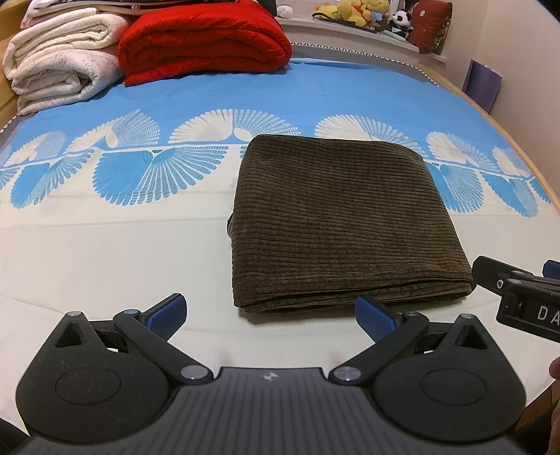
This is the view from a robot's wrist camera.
How far apart are point (231, 409) and the bed near (105, 252) in real space, point to point, in centimeters? Just the number.
36.2
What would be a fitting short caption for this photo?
Robot gripper reaching over a bed
Would you say point (373, 22) sits under 210 centimetres away from the camera? Return a boolean.
True
Which lies at a shorter distance from the camera: the bed near (105, 252) or point (231, 409)?
point (231, 409)
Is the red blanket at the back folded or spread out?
Folded up
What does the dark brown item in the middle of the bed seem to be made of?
It seems to be made of woven or knitted fabric.
how far point (417, 284) from point (305, 230)
In centimeters, please. Just the number.
14.6
